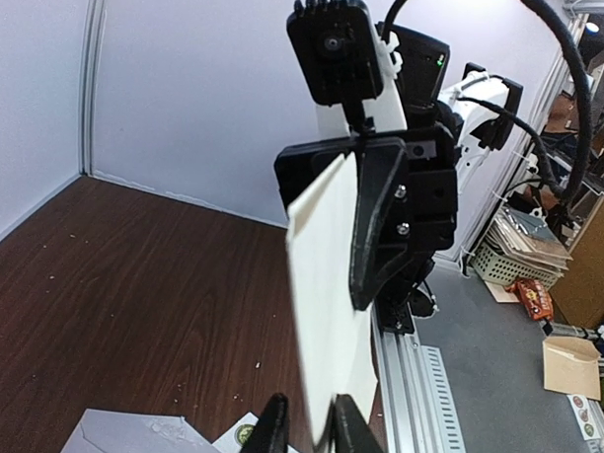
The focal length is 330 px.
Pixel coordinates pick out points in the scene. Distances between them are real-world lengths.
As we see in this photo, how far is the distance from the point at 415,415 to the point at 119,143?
836 millimetres

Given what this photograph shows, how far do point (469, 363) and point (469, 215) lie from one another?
1.263ft

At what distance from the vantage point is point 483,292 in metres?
0.733

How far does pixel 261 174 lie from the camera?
0.737 metres

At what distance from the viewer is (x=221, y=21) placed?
0.576 m

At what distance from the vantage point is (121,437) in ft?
0.915

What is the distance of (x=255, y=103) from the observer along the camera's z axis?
658mm

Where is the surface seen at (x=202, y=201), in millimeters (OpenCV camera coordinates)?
(-238, -60, 775)

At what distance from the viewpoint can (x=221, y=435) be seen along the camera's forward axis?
0.325m

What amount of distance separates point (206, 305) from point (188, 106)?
43.6 cm

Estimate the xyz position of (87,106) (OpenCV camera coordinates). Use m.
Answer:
(-0.516, -0.292, 0.653)

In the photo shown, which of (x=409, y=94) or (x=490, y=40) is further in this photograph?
(x=490, y=40)

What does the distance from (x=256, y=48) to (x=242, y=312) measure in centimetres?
50.1

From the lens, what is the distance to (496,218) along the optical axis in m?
0.751

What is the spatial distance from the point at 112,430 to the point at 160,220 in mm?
433

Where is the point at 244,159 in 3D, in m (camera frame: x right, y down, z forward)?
(-0.128, -0.149, 0.721)

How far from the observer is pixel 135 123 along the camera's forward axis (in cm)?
69.3

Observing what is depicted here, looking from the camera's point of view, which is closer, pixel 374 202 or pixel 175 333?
pixel 374 202

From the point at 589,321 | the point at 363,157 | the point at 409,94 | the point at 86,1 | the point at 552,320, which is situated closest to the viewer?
the point at 363,157

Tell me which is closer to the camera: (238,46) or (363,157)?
(363,157)

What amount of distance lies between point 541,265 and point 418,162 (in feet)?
2.630

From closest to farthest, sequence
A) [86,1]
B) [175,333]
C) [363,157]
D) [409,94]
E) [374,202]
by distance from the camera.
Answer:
[374,202]
[363,157]
[409,94]
[175,333]
[86,1]

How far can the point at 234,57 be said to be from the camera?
2.012 ft
